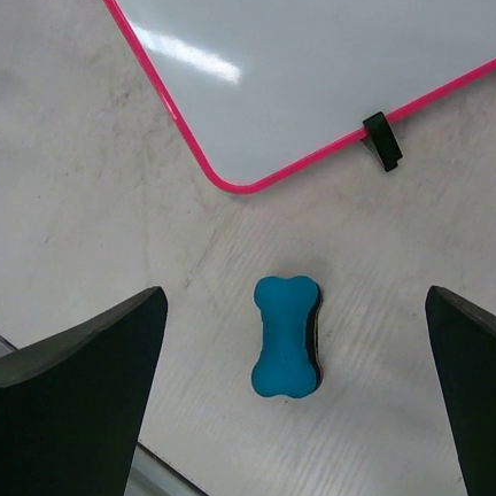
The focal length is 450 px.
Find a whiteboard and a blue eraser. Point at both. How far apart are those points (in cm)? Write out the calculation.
Whiteboard: pixel (268, 60), depth ≈ 25.8 cm
Blue eraser: pixel (286, 370), depth ≈ 25.9 cm
Gap in the image plane ≈ 18.0 cm
Depth gap = 25.9 - 25.8 = 0.1 cm
Distance = √(gap in the image plane² + depth gap²) = √(18.0² + 0.1²) = 18.0 cm
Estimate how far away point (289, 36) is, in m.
0.254
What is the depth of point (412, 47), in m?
0.260
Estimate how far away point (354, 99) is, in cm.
26.8
